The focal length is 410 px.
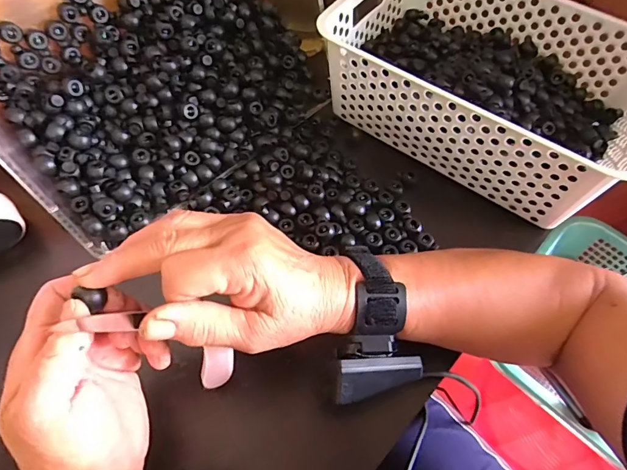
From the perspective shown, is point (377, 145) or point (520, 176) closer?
point (520, 176)

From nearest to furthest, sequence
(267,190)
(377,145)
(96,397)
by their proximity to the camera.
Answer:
(96,397)
(267,190)
(377,145)

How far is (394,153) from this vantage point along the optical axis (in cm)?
45.2

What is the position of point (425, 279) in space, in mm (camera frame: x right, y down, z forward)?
(80, 31, 293)

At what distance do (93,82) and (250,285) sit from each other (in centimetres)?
29.0

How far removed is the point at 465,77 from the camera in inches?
16.06

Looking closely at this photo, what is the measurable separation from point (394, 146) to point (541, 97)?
160 mm

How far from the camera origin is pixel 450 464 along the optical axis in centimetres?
42.8

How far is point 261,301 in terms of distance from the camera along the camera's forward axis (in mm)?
236

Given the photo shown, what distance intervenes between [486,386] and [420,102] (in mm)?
446

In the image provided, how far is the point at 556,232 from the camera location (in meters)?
0.610

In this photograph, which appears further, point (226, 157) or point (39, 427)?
point (226, 157)

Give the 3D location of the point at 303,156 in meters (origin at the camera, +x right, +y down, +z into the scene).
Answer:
(-0.010, -0.082, 0.422)

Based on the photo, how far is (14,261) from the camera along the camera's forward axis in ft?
1.290

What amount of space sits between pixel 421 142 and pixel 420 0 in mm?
219

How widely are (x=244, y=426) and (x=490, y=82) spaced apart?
39.4 cm

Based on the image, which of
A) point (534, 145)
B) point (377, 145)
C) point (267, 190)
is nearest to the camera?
point (534, 145)

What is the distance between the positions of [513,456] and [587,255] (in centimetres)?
32.8

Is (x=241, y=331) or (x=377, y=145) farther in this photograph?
(x=377, y=145)

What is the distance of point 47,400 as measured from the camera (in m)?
0.213

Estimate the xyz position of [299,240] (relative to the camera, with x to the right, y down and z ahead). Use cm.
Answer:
(-1.2, 0.4, 38.8)

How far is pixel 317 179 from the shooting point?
412 mm

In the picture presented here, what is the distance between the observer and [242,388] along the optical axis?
37.0cm
